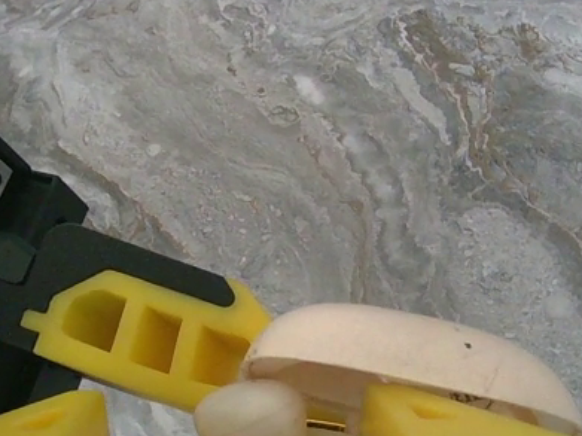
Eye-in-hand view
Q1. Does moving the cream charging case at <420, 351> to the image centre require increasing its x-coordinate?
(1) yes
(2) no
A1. (2)

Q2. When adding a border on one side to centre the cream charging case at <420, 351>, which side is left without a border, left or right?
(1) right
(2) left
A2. (2)

